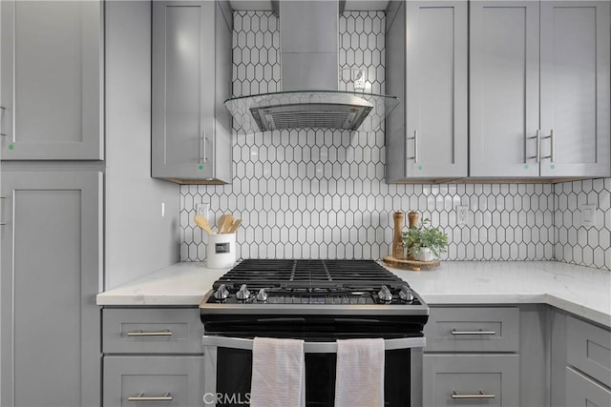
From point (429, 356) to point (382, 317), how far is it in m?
0.31

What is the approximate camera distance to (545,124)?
180 centimetres

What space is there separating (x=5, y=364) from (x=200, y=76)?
1.51 m

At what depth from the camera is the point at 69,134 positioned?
140 cm

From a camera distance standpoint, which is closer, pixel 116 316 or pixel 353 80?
pixel 116 316

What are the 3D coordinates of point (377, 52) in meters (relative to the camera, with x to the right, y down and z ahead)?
(0.46, -0.96, 2.21)

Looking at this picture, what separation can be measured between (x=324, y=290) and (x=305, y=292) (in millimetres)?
82

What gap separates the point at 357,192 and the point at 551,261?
4.22ft

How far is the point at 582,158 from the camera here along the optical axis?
5.89ft

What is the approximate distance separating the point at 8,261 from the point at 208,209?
40.2 inches

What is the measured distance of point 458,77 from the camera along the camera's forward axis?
5.91ft

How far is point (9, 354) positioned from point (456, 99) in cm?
230

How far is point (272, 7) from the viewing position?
2.17 m

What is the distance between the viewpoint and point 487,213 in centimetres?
220

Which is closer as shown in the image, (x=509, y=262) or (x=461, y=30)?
(x=461, y=30)

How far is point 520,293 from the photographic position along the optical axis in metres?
1.41

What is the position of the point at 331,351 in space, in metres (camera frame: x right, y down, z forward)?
(0.09, 0.53, 1.25)

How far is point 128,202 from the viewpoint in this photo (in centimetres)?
157

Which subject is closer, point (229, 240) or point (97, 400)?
point (97, 400)

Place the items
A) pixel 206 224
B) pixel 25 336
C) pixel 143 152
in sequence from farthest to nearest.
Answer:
pixel 206 224, pixel 143 152, pixel 25 336

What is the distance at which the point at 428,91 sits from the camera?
1.81 m

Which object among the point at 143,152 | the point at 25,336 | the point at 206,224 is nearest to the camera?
the point at 25,336

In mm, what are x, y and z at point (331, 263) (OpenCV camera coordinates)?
(152, 348, 2020)
